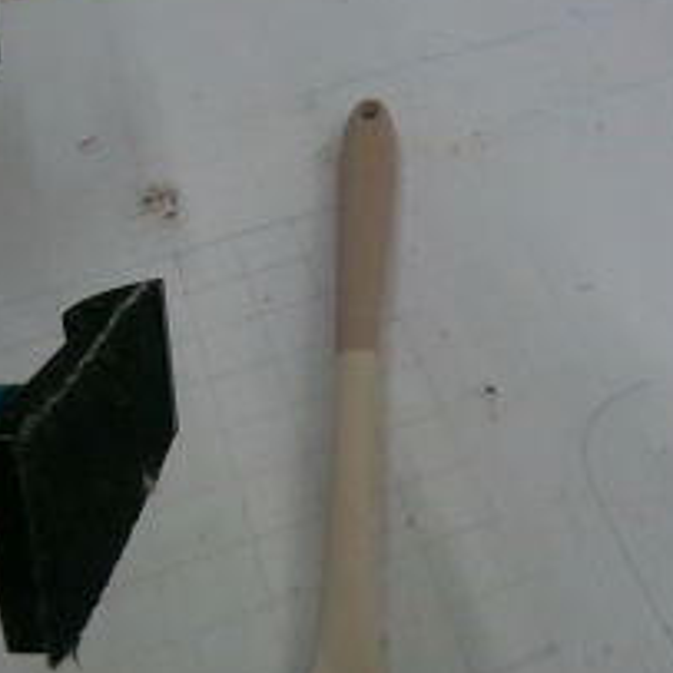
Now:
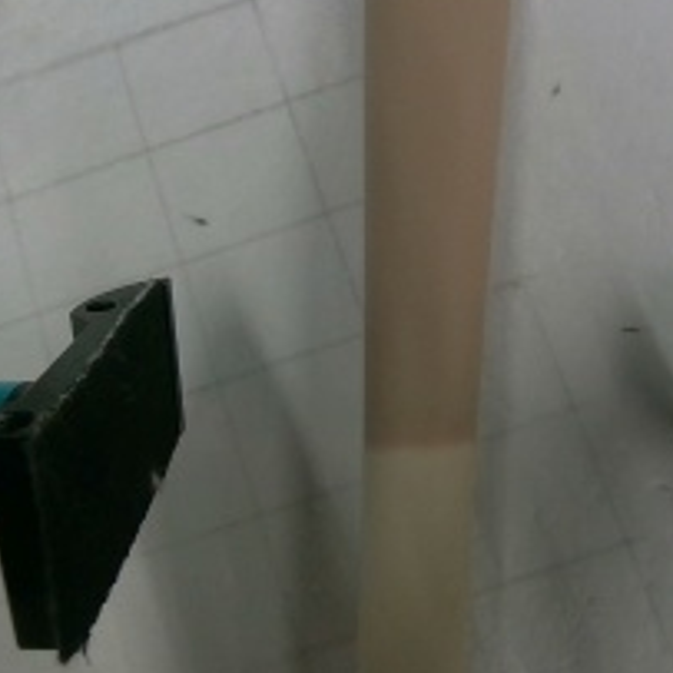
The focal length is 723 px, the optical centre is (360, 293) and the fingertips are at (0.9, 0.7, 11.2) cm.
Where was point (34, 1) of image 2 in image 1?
[199, 221]
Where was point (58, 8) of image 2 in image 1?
[209, 224]
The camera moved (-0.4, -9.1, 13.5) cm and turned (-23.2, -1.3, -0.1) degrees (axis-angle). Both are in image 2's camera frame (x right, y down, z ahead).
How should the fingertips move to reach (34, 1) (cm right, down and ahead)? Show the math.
Same point in image 1: (199, 221)
Lens distortion: small
Corrected for the turn = (199, 221) rotated by (23.2, 1.3, 0.1) degrees = (196, -105)
Parallax in x = 196 - 34 = 162 px
Pixels from centre = 196 - 360 = -164 px
Depth = (focal length * move right - pixels from centre * move ahead) / parallax = (723 * (-0.4) - (-164) * 13.5) / 162 = (-289.2 - (-2214)) / 162 = 1924.8 / 162 = 11.9 cm
Right of the camera = (x - centre x) * depth / focal length = (34 - 360) * 11.9 / 723 = -5.4 cm
Down from the camera = (y - centre y) * depth / focal length = (1 - 293) * 11.9 / 723 = -4.8 cm
From the fingertips = (right, down, depth) - fingertips = (-5.4, -4.8, 11.9) - (0.9, 0.7, 11.2) = (-6.3, -5.5, 0.7) cm
If I closed now, would that point be between the fingertips? no
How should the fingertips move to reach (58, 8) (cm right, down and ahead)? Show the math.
Same point in image 1: (209, 224)
Lens distortion: small
Corrected for the turn = (209, 224) rotated by (23.2, 1.3, 0.1) degrees = (208, -101)
Parallax in x = 208 - 58 = 150 px
Pixels from centre = 208 - 360 = -152 px
Depth = (focal length * move right - pixels from centre * move ahead) / parallax = (723 * (-0.4) - (-152) * 13.5) / 150 = (-289.2 - (-2052)) / 150 = 1762.8 / 150 = 11.8 cm
Right of the camera = (x - centre x) * depth / focal length = (58 - 360) * 11.8 / 723 = -4.9 cm
Down from the camera = (y - centre y) * depth / focal length = (8 - 293) * 11.8 / 723 = -4.7 cm
From the fingertips = (right, down, depth) - fingertips = (-4.9, -4.7, 11.8) - (0.9, 0.7, 11.2) = (-5.8, -5.4, 0.6) cm
If I closed now, would that point be between the fingertips? no
